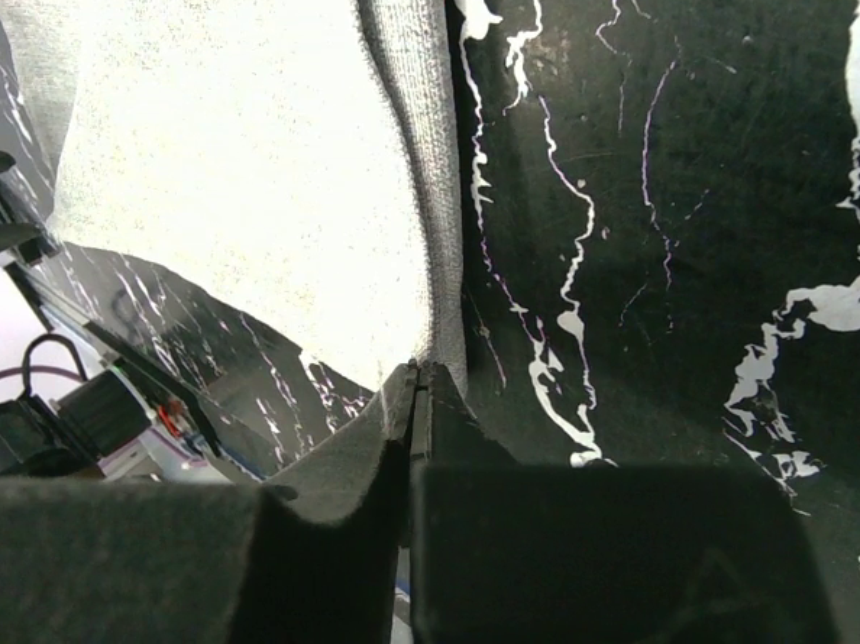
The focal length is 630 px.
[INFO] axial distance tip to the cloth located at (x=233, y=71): 7.5 centimeters
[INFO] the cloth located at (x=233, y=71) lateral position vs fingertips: Left by 5.0 centimeters
